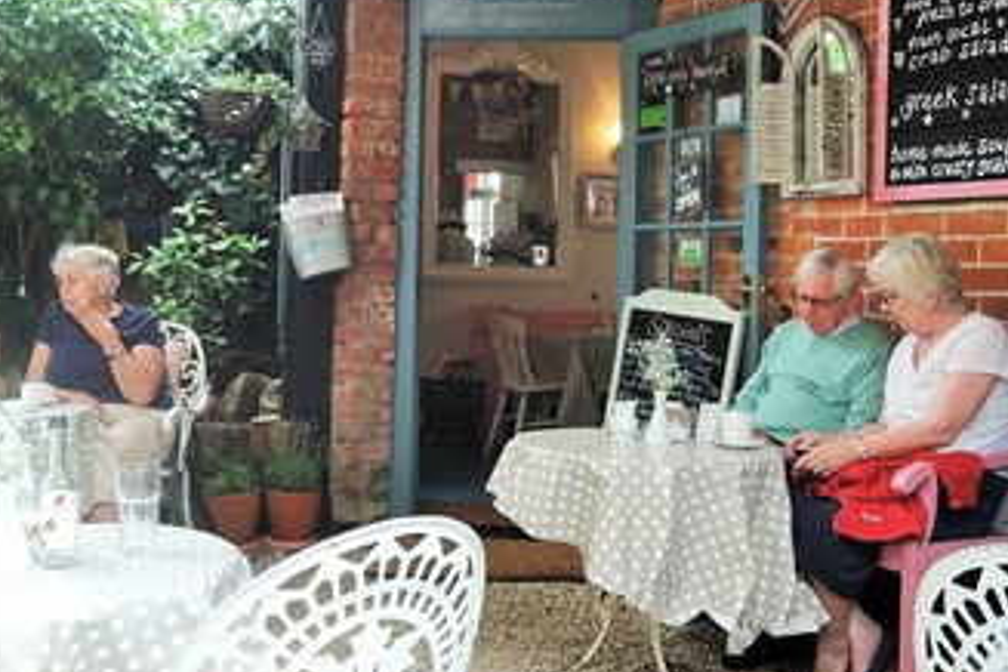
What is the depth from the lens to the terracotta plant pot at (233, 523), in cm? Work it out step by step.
Opposite edges: (242, 491), (242, 548)
True size across the line of sight ≈ 24.1 cm
Apparent size = 548 - 491 = 57 px
Focal length ≈ 1220 px
Distance from the camera = focal length · true size / apparent size = 1220 · 24.1 / 57 = 515.8 cm
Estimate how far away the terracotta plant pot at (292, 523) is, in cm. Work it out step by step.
Opposite edges: (292, 490), (292, 550)
True size across the line of sight ≈ 25.7 cm
Apparent size = 550 - 490 = 60 px
Distance from the camera = focal length · true size / apparent size = 1220 · 25.7 / 60 = 522.6 cm
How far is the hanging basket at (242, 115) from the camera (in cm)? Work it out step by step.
Opposite edges: (199, 109), (274, 117)
True size across the line of sight ≈ 35.9 cm
Apparent size = √((274 - 199)² + (117 - 109)²) = 75 px
Distance from the camera = focal length · true size / apparent size = 1220 · 35.9 / 75 = 584.0 cm
